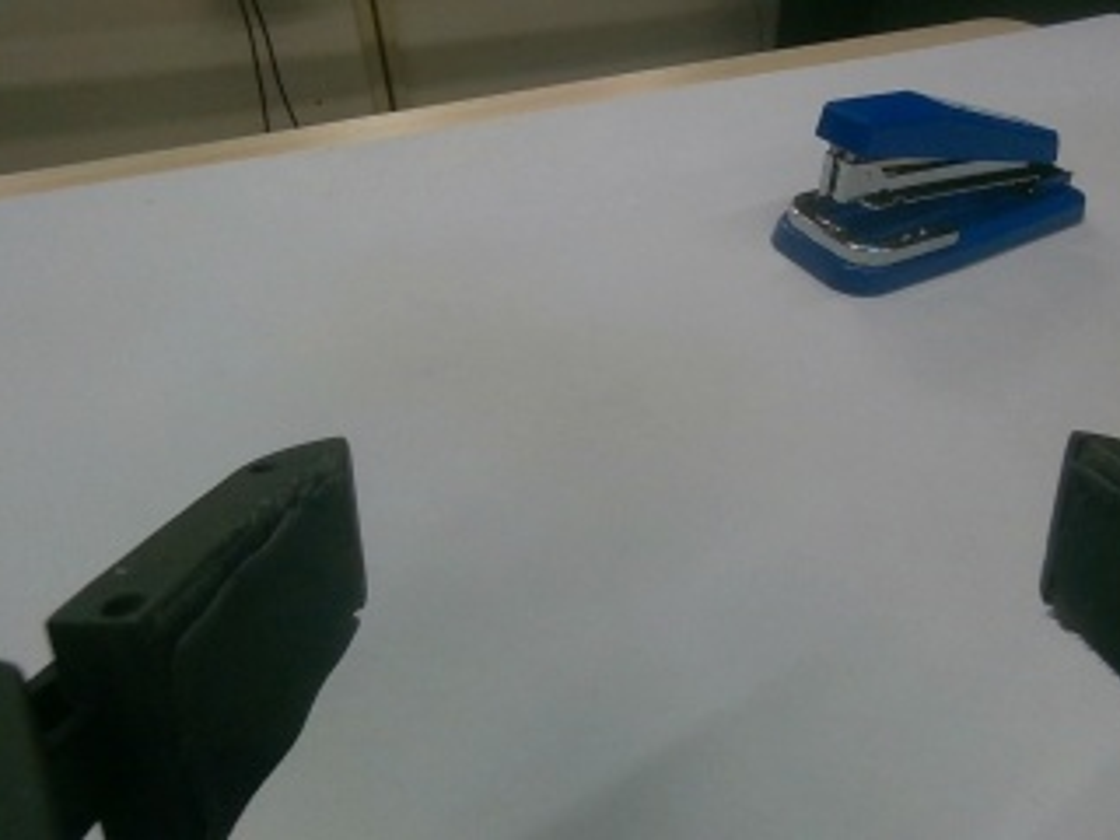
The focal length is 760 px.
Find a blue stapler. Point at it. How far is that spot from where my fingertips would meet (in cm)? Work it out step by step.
Where the fingertips would meet: pixel (692, 470), depth ≈ 11.4 cm
Blue stapler: pixel (943, 187), depth ≈ 28.9 cm
Ahead = object depth - fingertip depth = 28.9 - 11.4 = 17.5 cm
Right of the fingertips ≈ 11.1 cm
Down from the fingertips ≈ -9.7 cm
Total distance = √(ahead² + right² + down²) = √(17.5² + 11.1² + (-9.7)²) = 22.9 cm
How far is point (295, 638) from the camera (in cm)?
7.6
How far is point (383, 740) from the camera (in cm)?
15.3
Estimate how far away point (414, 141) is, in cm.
38.2
